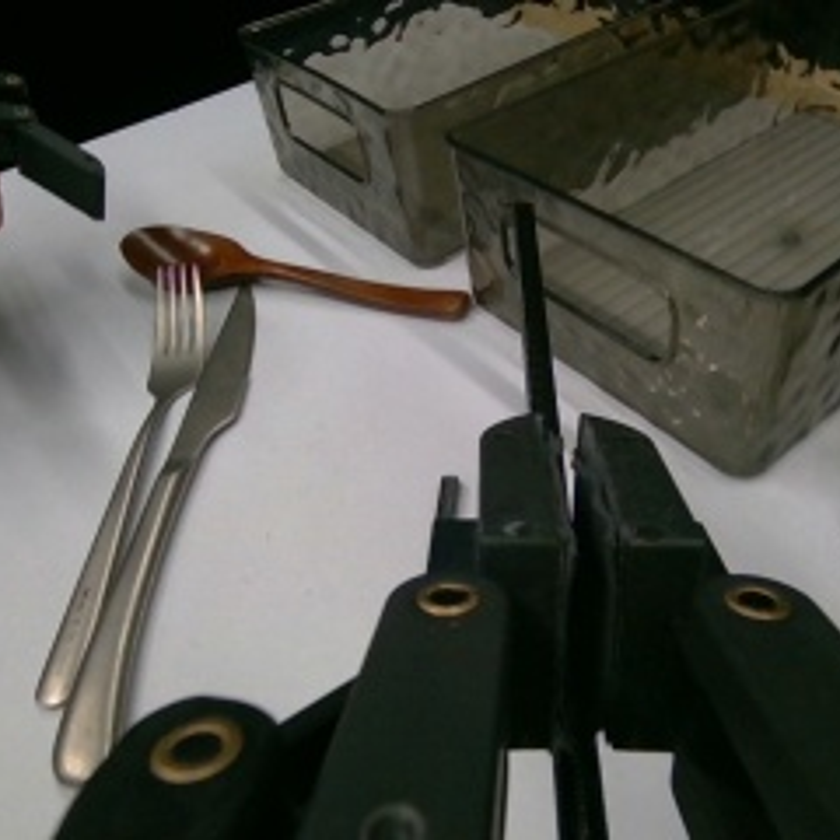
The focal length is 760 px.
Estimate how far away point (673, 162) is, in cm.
38.3
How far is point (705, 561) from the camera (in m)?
0.072
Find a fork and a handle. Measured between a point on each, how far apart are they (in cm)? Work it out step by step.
Fork: at (176, 362), depth ≈ 32.9 cm
Handle: at (89, 733), depth ≈ 21.3 cm
Gap across the image ≈ 11.5 cm
Depth gap = 32.9 − 21.3 = 11.6 cm
Distance = √(gap across the image² + depth gap²) = √(11.5² + 11.6²) = 16.3 cm
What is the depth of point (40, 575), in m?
0.259
